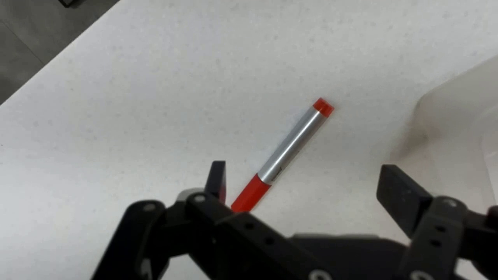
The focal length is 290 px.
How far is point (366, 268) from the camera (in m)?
0.083
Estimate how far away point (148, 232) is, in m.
0.093
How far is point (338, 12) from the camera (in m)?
0.222
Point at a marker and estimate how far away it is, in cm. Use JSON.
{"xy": [310, 123], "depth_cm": 24.6}
